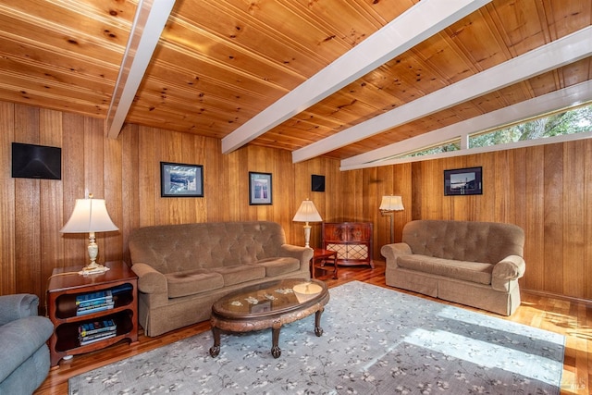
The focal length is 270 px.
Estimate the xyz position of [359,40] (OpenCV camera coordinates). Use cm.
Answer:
(49, -122, 207)

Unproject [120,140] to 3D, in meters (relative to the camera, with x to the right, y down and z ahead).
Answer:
(-2.10, -0.69, 3.21)

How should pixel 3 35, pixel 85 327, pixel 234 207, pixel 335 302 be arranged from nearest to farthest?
pixel 3 35 → pixel 85 327 → pixel 335 302 → pixel 234 207

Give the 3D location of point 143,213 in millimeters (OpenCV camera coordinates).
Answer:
(-1916, 198, 3365)

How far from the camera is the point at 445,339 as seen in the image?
244 centimetres

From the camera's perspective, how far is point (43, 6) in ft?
5.04

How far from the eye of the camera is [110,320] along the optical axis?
99.3 inches

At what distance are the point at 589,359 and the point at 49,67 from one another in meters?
4.86

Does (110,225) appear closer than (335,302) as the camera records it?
Yes

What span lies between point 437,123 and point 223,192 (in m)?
3.42

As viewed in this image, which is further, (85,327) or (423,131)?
(423,131)

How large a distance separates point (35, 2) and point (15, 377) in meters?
2.14

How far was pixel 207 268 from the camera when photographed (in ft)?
11.0

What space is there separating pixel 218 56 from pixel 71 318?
2400mm

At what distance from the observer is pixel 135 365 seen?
208 cm

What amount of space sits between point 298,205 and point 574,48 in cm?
397

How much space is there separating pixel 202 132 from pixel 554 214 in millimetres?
4866

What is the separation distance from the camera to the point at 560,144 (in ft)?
11.4

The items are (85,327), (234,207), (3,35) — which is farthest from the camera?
(234,207)

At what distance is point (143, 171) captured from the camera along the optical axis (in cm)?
337

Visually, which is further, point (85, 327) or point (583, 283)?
point (583, 283)

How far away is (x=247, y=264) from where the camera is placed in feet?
11.9

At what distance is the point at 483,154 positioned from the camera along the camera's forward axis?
160 inches
